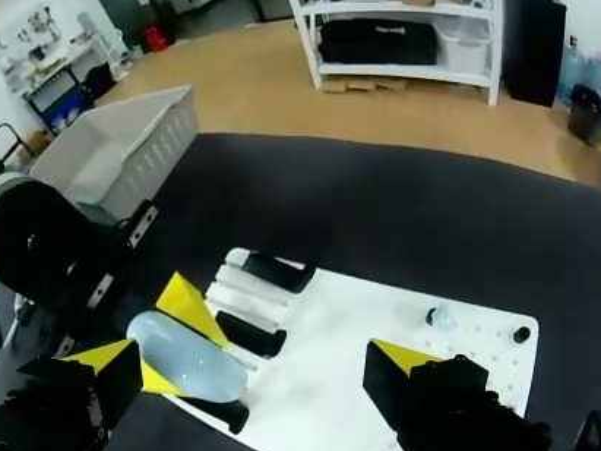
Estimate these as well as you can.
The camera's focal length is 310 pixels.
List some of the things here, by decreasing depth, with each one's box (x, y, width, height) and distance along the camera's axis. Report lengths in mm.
- black case: [319, 18, 120, 46], 1464 mm
- white metal shelf: [317, 63, 173, 25], 1397 mm
- white storage bin: [434, 18, 57, 57], 1186 mm
- white metal shelf: [301, 0, 192, 20], 1153 mm
- white plastic crate: [29, 86, 170, 134], 539 mm
- small clear plastic object: [430, 303, 28, 28], 198 mm
- small clear plastic object: [126, 310, 121, 93], 113 mm

